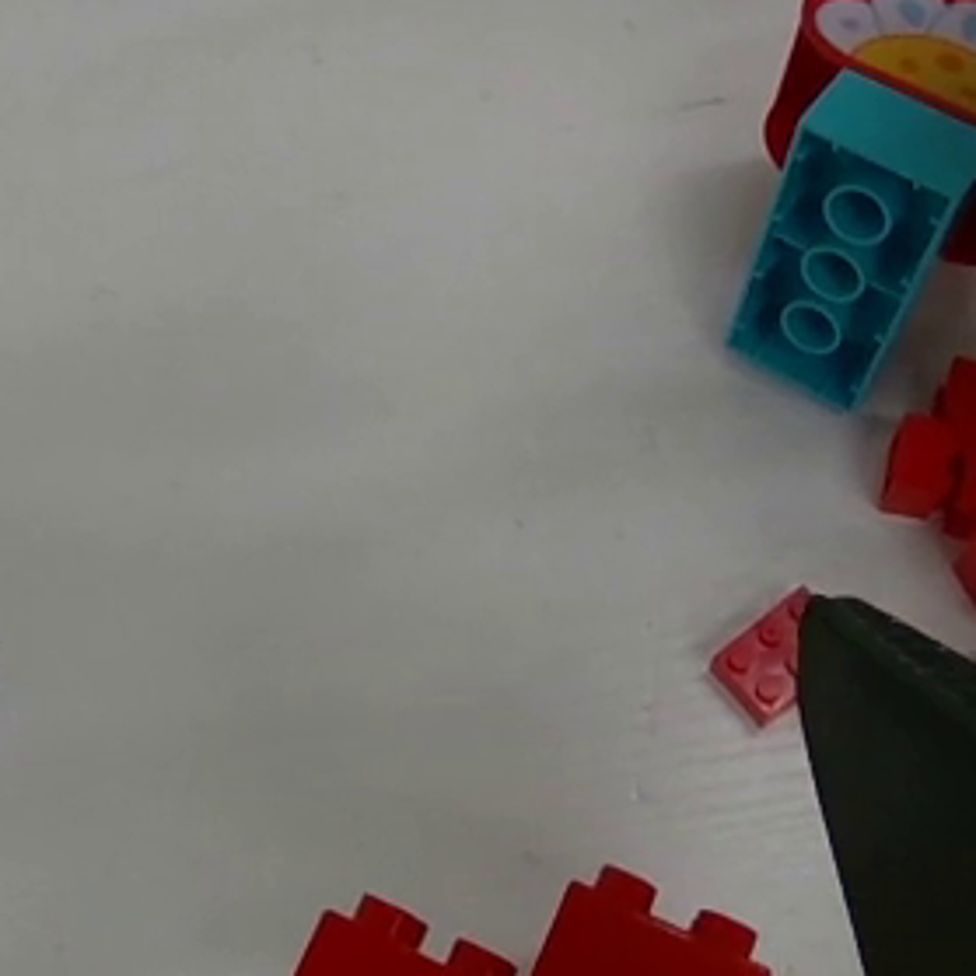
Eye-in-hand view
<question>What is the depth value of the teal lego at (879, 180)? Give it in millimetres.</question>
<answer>~245 millimeters</answer>
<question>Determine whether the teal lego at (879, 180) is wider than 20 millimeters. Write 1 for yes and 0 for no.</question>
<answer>1</answer>
